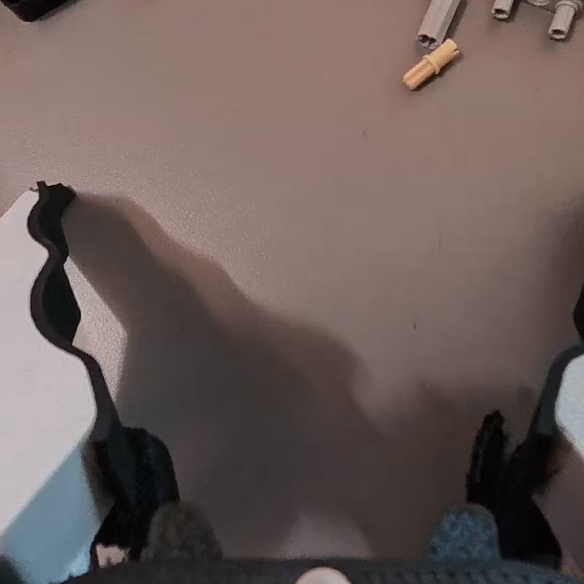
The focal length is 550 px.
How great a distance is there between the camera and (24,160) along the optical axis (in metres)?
0.147

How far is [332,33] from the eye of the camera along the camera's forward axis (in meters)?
0.141

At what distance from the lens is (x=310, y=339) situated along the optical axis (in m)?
0.141

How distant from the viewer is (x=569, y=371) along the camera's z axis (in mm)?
76

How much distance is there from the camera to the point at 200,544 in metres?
0.062

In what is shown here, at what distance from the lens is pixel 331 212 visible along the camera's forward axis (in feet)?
0.462

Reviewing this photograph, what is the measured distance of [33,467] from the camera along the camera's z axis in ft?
0.230
